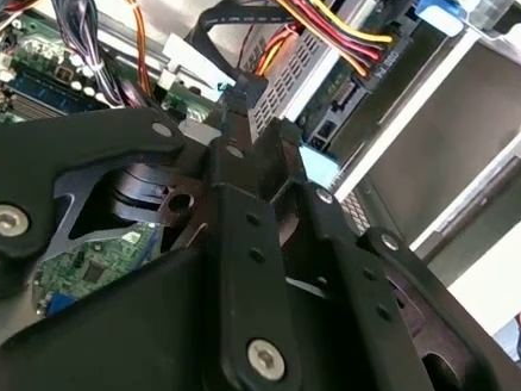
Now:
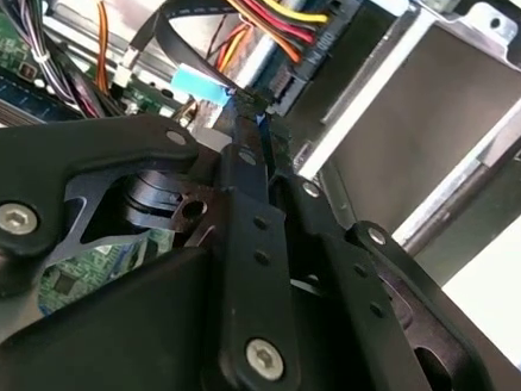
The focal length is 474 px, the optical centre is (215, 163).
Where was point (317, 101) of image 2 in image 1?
[374, 107]
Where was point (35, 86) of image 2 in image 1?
[71, 88]
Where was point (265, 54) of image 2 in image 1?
[330, 66]
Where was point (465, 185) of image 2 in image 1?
[500, 175]
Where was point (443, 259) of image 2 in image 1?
[479, 237]
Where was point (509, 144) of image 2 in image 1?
out of view
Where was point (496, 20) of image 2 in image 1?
out of view
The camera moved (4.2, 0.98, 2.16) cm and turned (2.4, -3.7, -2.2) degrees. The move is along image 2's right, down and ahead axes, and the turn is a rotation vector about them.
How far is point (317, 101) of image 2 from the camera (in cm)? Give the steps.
Match in image 1: (374, 107)
Lens distortion: small
With the camera's turn undone = (374, 107) rotated by (-2.4, 3.7, 2.2) degrees = (410, 133)
Disparity in x = 410 − 317 = 93 px
Pixels from centre = 410 − 215 = 195 px
Depth = (focal length × move right − pixels from centre × move ahead) ÷ disparity = (474 × 4.2 − 195 × 2.16) ÷ 93 = (1990.8 − 421.2) ÷ 93 = 1569.6 ÷ 93 = 16.9 cm
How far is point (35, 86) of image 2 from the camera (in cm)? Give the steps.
Match in image 1: (71, 88)
Lens distortion: small
With the camera's turn undone = (71, 88) rotated by (-2.4, 3.7, 2.2) degrees = (107, 105)
Disparity in x = 107 − 35 = 72 px
Pixels from centre = 107 − 215 = -108 px
Depth = (focal length × move right − pixels from centre × move ahead) ÷ disparity = (474 × 4.2 − (-108) × 2.16) ÷ 72 = (1990.8 − (-233.28)) ÷ 72 = 2224.08 ÷ 72 = 30.9 cm
